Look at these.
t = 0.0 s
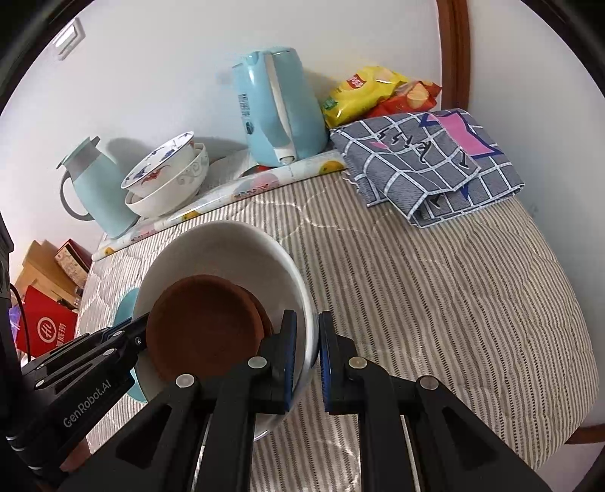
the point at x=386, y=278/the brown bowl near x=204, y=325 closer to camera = The brown bowl near x=204, y=325
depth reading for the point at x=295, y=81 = 27.8 cm
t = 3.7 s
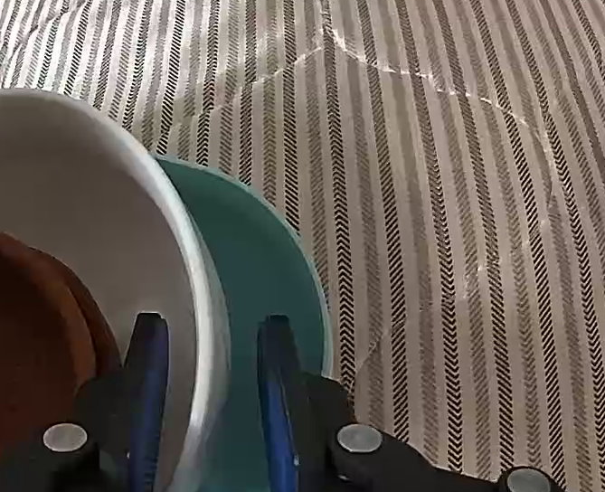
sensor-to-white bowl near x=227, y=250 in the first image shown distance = 13.6 cm
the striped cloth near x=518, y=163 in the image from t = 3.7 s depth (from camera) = 18.1 cm
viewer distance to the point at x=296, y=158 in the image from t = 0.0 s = 35.5 cm
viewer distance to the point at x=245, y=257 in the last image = 13.3 cm
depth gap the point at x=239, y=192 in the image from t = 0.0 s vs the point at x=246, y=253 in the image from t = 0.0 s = 21.3 cm
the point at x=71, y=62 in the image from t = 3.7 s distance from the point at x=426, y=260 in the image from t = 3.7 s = 17.2 cm
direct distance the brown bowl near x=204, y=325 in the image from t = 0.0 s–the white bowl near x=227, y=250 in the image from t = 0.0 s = 4.8 cm
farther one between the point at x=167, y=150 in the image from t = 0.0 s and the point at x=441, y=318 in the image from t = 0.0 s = The point at x=167, y=150 in the image from t = 0.0 s
